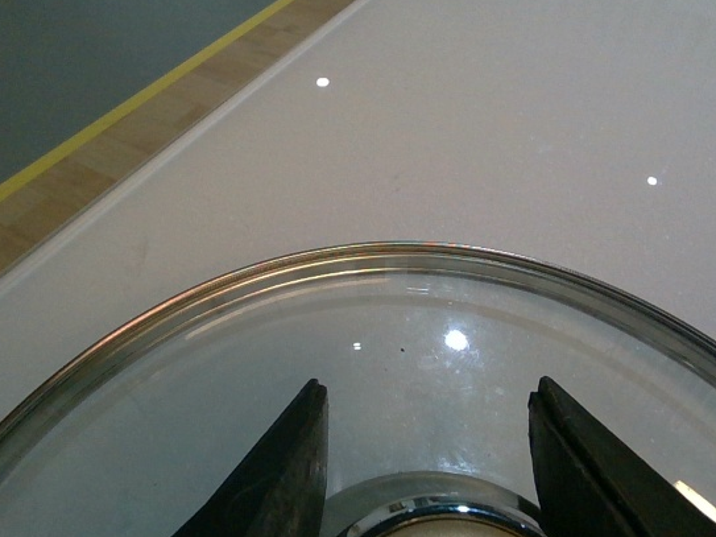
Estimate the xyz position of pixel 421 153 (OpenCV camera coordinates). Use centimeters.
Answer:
(2.6, -4.7, 21.6)

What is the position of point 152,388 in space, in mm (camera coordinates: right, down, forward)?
(-60, 35, 155)

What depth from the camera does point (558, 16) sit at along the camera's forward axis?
0.29 metres

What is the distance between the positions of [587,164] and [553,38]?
0.10 m

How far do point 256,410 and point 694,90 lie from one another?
0.25 metres

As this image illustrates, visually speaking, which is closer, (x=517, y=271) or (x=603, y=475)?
(x=603, y=475)

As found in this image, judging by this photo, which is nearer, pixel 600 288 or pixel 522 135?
pixel 600 288

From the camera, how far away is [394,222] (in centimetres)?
18.7

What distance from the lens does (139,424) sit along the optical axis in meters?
0.15

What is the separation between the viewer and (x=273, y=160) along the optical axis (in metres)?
0.21

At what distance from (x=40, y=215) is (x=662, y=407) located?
149.5 centimetres

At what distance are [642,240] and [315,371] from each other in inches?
4.82

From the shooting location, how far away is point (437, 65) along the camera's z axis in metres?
0.26

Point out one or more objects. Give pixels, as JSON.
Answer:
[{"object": "glass lid", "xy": [393, 313]}]

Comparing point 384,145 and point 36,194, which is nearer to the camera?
point 384,145

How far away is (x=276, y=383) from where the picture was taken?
162 millimetres

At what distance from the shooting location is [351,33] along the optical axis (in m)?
0.28

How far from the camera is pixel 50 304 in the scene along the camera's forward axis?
17.1cm
